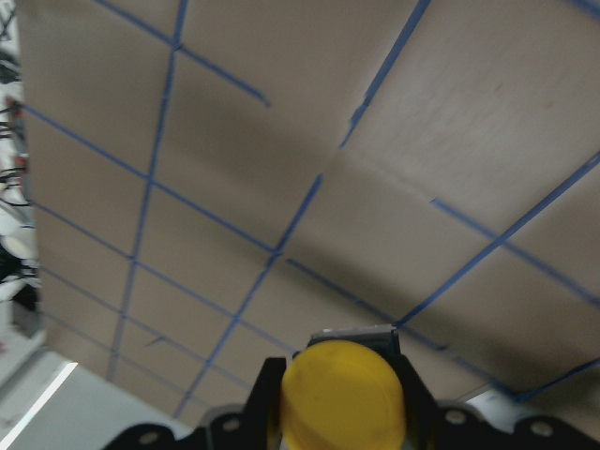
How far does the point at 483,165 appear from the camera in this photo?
0.50 meters

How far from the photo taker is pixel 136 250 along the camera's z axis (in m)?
0.86

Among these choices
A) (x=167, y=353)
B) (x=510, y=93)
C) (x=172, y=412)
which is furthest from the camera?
(x=172, y=412)

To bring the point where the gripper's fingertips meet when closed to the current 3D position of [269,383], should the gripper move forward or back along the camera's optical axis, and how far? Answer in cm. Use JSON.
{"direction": "back", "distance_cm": 2.3}

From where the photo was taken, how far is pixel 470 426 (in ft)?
0.36

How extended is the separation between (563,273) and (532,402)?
30.9 centimetres

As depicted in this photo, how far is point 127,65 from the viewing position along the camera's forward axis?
580mm

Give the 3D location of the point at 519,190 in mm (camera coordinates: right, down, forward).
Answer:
(253, -40, 506)

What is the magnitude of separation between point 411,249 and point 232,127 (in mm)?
301

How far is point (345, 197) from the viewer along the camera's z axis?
1.964ft

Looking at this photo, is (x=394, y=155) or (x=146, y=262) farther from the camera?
(x=146, y=262)

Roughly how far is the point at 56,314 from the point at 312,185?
3.131ft

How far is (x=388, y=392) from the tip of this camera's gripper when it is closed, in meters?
0.04

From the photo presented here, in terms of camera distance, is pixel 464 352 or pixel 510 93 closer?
pixel 510 93

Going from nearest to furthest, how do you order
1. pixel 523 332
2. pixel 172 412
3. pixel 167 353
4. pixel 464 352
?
pixel 523 332 < pixel 464 352 < pixel 167 353 < pixel 172 412

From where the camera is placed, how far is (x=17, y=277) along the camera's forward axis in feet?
4.13

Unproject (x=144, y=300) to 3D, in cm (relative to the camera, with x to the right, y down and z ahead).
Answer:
(-35.1, 16.9, 97.5)

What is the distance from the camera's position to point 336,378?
0.427ft

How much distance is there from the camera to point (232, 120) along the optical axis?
22.86 inches

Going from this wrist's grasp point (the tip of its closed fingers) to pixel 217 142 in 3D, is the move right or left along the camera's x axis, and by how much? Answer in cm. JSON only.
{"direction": "left", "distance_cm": 13.0}

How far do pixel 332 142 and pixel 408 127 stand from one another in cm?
9.7

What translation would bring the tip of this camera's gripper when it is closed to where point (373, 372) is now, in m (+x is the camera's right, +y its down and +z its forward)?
(0.010, -0.013, -0.029)

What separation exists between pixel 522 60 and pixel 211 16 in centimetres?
33.5

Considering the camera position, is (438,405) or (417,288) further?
(417,288)

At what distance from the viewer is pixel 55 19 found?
57.3 centimetres

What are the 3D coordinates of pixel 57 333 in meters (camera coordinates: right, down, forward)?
(-0.721, 0.320, 1.283)

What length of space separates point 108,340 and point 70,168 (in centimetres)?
61.2
